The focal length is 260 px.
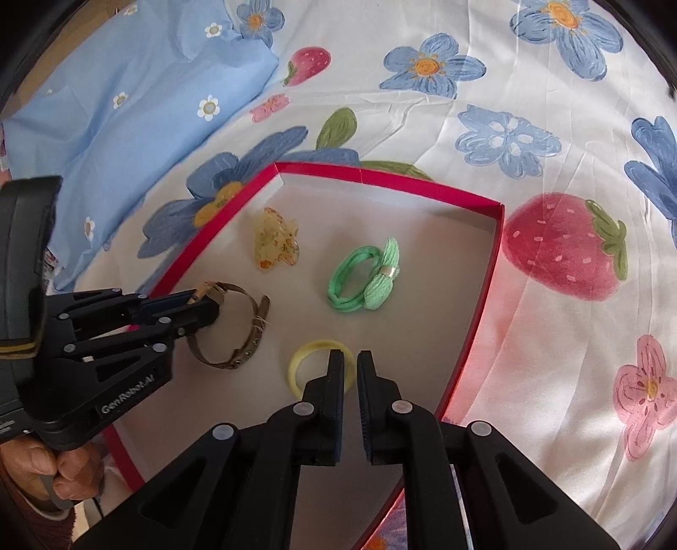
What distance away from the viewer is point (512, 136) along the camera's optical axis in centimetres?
18.6

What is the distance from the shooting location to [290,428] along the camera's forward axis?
6.7 centimetres

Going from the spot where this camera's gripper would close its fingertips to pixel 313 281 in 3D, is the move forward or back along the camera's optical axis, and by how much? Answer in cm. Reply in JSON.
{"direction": "forward", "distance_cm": 4.5}

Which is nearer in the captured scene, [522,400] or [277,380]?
[522,400]

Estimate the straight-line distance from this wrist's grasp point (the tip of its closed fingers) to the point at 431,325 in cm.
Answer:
5.1

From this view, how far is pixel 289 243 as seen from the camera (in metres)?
0.175

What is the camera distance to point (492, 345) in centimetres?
12.6

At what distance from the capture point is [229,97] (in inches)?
14.19

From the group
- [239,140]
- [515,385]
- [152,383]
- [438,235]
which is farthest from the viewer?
[239,140]

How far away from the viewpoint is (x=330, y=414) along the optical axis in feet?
0.249

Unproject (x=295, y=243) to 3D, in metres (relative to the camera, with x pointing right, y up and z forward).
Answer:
(-0.033, 0.032, 0.176)

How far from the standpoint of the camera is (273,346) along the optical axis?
0.155 meters

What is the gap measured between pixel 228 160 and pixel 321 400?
351 millimetres

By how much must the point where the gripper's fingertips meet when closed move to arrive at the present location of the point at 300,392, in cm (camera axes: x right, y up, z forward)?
(-2.5, -1.9, 0.4)

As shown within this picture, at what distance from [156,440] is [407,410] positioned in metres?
0.179

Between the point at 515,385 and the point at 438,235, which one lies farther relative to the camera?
the point at 438,235

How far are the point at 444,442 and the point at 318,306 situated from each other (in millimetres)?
114

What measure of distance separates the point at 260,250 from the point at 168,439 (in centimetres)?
15.3

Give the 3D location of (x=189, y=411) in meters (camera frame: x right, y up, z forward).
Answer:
(-0.103, -0.081, 0.139)

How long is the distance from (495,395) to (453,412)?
0.024m

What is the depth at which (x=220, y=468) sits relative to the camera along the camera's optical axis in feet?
0.162

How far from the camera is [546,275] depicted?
0.136 metres

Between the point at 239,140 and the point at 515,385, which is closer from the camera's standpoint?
the point at 515,385

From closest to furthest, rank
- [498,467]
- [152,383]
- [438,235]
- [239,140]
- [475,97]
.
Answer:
[498,467] < [152,383] < [438,235] < [475,97] < [239,140]

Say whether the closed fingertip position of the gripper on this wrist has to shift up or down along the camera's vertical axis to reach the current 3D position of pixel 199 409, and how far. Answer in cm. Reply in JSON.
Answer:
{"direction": "down", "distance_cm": 4.2}

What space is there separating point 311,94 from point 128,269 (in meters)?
0.365

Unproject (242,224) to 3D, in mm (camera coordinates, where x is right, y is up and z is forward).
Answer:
(-93, 61, 223)
